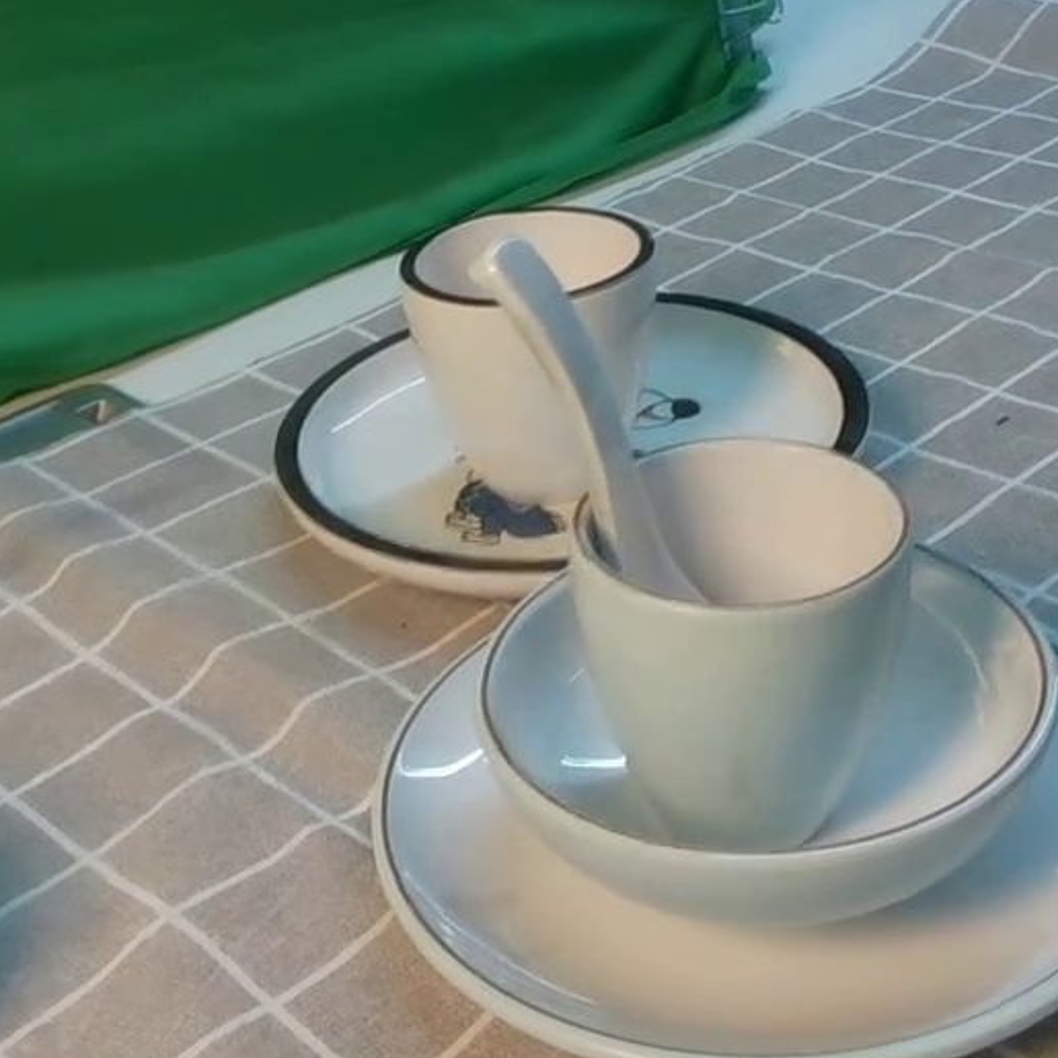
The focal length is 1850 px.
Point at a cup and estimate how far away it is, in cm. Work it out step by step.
Position in the image: (736, 676)
Edges: (582, 645), (900, 645)
Size in the image = 900 - 582 = 318 px
Actual size ≈ 6.7 cm
Depth = focal length · actual size / size in the image = 1850 · 6.7 / 318 = 39.0 cm
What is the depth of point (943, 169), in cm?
82.4
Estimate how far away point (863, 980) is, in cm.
38.8
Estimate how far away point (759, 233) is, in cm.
77.7
